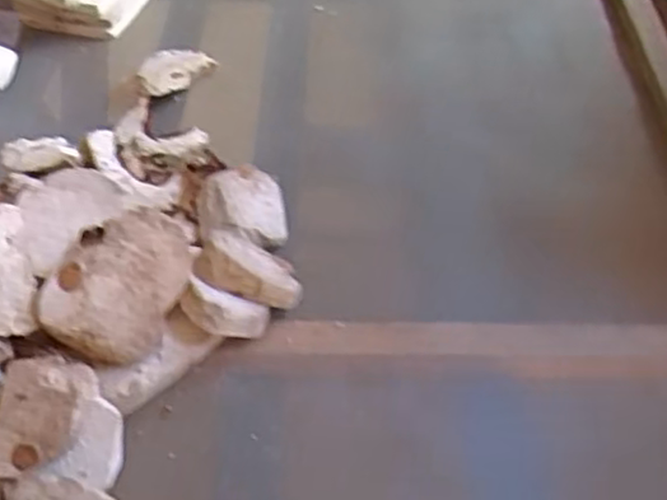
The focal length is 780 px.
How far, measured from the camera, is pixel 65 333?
0.405 meters

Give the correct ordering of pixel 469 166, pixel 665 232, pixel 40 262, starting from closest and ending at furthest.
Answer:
pixel 40 262 < pixel 665 232 < pixel 469 166

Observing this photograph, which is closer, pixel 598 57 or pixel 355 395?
pixel 355 395

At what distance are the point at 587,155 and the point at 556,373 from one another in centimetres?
21.1

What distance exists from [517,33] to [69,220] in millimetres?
431

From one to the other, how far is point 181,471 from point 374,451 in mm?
100

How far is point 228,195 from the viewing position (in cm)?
49.6

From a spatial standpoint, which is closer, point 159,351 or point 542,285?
point 159,351

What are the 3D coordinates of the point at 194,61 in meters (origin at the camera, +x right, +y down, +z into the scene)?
(-0.107, -0.144, 0.609)

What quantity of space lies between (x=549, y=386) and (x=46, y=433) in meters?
0.264

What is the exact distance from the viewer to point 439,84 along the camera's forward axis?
644 mm

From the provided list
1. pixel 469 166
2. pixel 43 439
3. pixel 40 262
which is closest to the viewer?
pixel 43 439

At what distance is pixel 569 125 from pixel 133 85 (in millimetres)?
333

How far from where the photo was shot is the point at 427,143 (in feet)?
2.009

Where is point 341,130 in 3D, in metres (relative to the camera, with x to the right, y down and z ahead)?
(0.007, -0.094, 0.620)

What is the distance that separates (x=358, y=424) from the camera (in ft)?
1.372

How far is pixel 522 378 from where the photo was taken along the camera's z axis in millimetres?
438

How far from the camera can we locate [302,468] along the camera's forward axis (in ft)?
1.326

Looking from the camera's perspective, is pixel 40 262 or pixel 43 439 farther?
pixel 40 262

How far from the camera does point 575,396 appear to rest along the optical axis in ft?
1.418

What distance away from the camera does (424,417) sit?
42.0 centimetres

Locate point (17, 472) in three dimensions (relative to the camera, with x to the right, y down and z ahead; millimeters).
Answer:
(-148, 104, 371)

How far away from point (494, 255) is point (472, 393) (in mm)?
191
